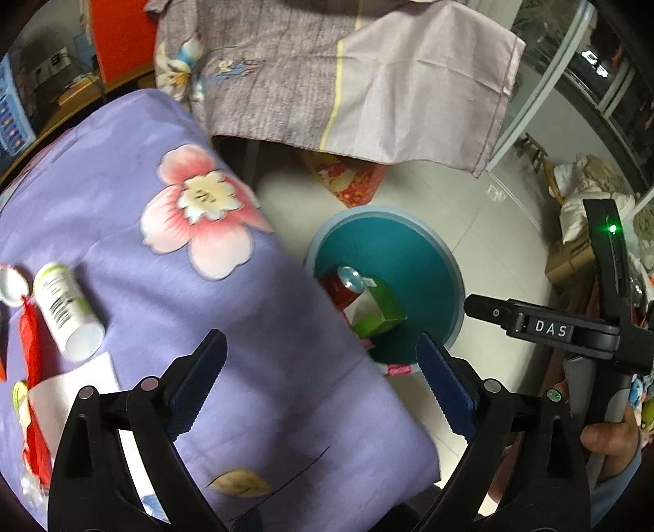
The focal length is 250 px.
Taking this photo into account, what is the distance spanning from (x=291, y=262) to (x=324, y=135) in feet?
1.122

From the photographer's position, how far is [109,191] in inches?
8.18

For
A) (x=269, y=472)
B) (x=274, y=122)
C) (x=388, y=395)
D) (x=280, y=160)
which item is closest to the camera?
(x=269, y=472)

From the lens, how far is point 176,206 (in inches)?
8.16

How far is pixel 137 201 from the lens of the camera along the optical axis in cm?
20.8

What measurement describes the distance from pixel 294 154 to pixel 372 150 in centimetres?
54.6

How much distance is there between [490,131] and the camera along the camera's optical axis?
389 mm

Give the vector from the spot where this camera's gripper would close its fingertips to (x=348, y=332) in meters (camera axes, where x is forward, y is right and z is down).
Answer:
(0.089, 0.025, 0.025)

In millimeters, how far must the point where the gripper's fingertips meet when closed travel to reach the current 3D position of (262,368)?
78

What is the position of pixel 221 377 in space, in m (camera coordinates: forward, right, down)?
(0.169, -0.076, 0.086)

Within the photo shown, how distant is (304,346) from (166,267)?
14.1cm

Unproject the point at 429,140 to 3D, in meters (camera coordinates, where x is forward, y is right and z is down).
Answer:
(0.495, 0.253, -0.290)

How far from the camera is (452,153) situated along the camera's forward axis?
0.498 metres

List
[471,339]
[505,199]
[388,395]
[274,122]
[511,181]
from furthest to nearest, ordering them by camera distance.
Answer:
1. [511,181]
2. [505,199]
3. [471,339]
4. [274,122]
5. [388,395]

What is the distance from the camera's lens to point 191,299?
0.631 ft

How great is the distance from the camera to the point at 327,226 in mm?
322

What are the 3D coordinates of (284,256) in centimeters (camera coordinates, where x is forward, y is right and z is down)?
(22.0, -3.2, -0.8)

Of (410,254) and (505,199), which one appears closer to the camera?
(410,254)

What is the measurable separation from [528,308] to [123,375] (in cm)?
30.6

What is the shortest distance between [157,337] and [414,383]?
72.9 cm

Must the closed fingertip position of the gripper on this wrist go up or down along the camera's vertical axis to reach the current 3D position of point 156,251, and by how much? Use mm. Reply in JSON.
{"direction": "up", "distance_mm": 48}

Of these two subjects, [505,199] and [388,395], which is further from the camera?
[505,199]

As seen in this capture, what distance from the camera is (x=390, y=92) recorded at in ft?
1.399

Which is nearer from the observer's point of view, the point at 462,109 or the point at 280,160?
the point at 462,109

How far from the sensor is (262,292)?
0.666 feet

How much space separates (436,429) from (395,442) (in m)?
0.657

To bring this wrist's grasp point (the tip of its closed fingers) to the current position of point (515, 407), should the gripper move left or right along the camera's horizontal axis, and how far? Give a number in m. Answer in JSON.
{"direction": "right", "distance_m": 0.059}
